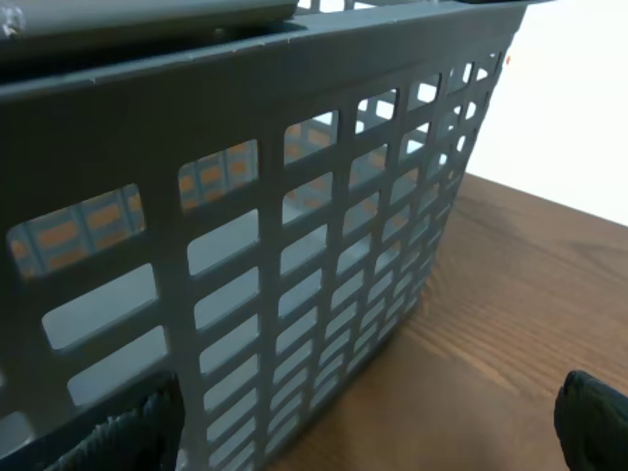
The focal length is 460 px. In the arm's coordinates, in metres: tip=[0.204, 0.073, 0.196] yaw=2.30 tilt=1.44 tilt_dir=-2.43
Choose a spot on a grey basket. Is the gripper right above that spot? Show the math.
Grey basket: at (185, 200)
Where the gripper would land: below the picture
Offset right in the picture ≈ -0.047 m
Offset up in the picture ≈ 0.039 m
Picture right, in the arm's axes = (cos(yaw), sin(yaw)) = (cos(2.30), sin(2.30)) = (-0.666, 0.746)
Picture up, in the arm's axes = (-sin(yaw), cos(yaw)) = (-0.746, -0.666)
Move = offset right × picture right + offset up × picture up = -0.047 × (-0.666, 0.746) + 0.039 × (-0.746, -0.666) = (0.002, -0.061) m
Goal = tip + move = (0.204, 0.073) + (0.002, -0.061) = (0.206, 0.012) m
Length of the move = √(0.002² + (-0.061)²) = 0.061 m
Lined up (within 0.02 m)? 0.061 ≥ 0.02, so no
